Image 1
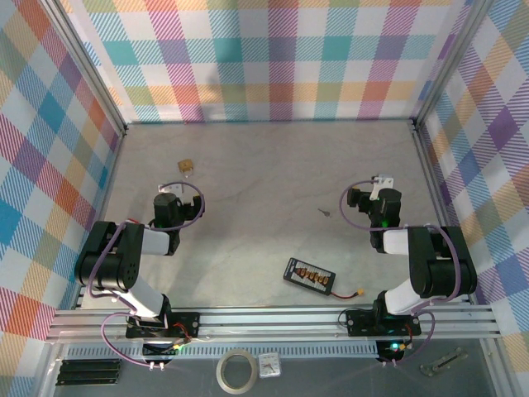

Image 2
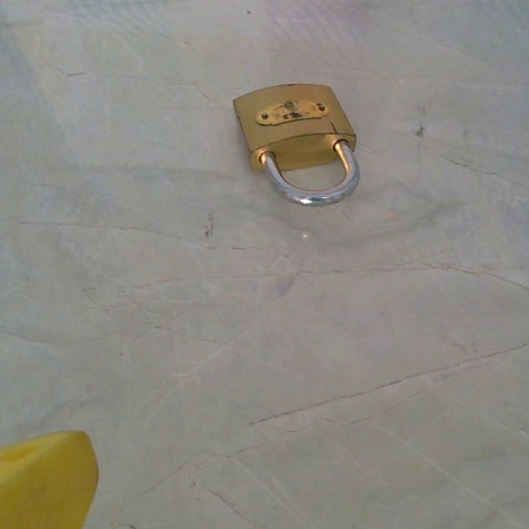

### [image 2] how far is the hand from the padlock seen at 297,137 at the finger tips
Around 14.3 cm, I'd say.

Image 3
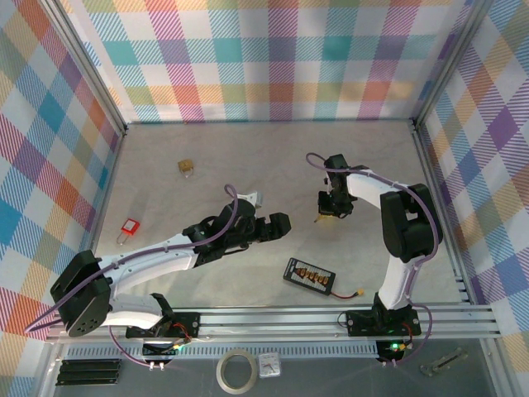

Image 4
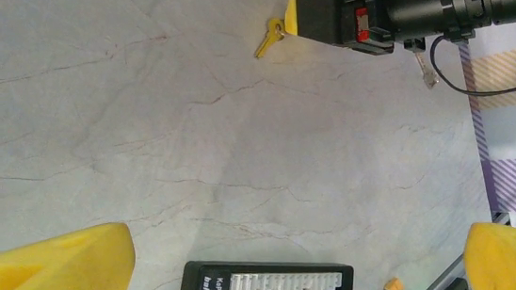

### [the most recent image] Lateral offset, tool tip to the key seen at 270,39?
2.1 cm to the left or so.

